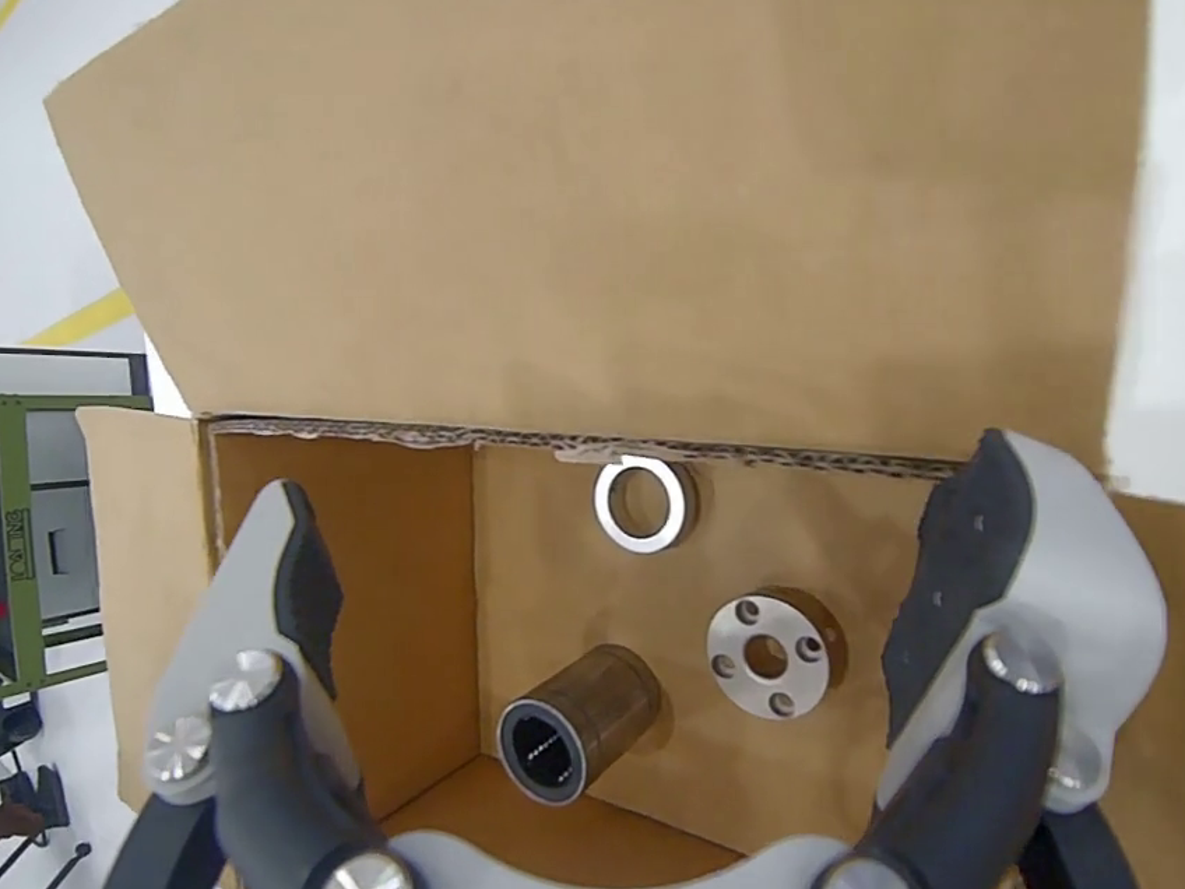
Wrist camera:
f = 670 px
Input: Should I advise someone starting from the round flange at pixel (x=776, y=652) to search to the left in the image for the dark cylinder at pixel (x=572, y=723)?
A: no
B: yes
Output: B
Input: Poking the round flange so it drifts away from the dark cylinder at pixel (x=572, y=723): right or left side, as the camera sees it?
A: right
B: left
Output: B
